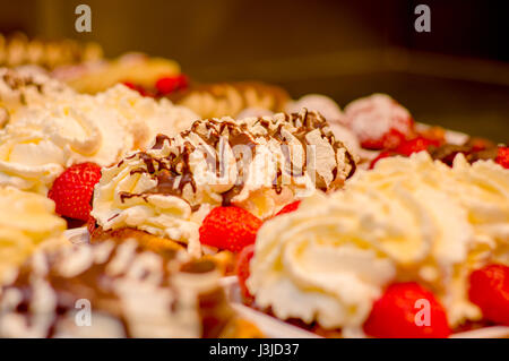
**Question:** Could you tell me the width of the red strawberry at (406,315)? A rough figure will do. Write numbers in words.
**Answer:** three centimetres

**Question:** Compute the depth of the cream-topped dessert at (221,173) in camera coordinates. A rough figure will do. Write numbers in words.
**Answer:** forty-six centimetres

